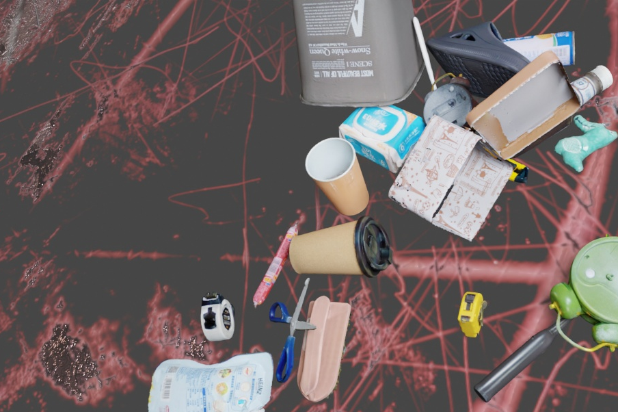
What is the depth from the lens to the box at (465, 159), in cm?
86.2
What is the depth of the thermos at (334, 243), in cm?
95.3
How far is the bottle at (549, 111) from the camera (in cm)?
97.0
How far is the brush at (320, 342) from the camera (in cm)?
89.2
